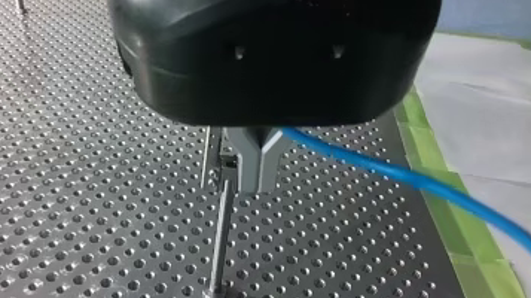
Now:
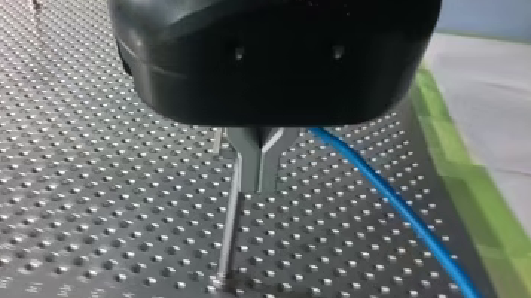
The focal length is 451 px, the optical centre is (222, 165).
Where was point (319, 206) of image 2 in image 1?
[301, 217]
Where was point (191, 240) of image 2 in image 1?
[183, 255]
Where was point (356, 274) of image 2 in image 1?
[336, 285]
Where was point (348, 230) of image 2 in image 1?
[328, 240]
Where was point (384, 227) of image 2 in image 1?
[362, 237]
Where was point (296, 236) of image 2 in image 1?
[280, 248]
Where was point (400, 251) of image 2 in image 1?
[377, 260]
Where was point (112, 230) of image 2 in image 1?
[108, 247]
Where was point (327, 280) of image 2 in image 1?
[310, 291]
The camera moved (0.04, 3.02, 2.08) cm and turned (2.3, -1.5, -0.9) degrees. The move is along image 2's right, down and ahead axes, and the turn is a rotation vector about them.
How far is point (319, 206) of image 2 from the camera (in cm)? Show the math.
Same point in image 1: (301, 217)
Lens distortion: small
Corrected for the turn = (301, 217) rotated by (-2.3, 1.5, 0.9) degrees = (313, 237)
Shift in y = 237 - 206 = 31 px
Pixels from centre = 237 - 165 = 72 px
Depth = (focal length * move down - pixels from centre * move ahead) / shift = (451 * 3.02 - 72 * 2.08) / 31 = (1362.02 - 149.76) / 31 = 1212.26 / 31 = 39.1 cm
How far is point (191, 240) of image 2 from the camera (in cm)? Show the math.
Same point in image 1: (183, 255)
Lens distortion: small
Corrected for the turn = (183, 255) rotated by (-2.3, 1.5, 0.9) degrees = (193, 273)
Shift in y = 273 - 240 = 33 px
Pixels from centre = 273 - 165 = 108 px
Depth = (focal length * move down - pixels from centre * move ahead) / shift = (451 * 3.02 - 108 * 2.08) / 33 = (1362.02 - 224.64) / 33 = 1137.38 / 33 = 34.5 cm
